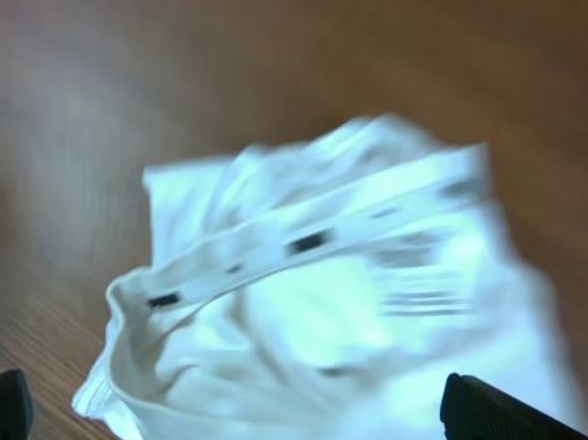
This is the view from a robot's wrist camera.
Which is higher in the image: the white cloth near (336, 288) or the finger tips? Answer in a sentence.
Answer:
The white cloth near (336, 288) is higher in the image.
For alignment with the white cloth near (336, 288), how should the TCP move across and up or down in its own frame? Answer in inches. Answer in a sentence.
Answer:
Move 1.7 inches to the right and 1.4 inches down.
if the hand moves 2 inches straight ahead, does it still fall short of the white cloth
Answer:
Yes
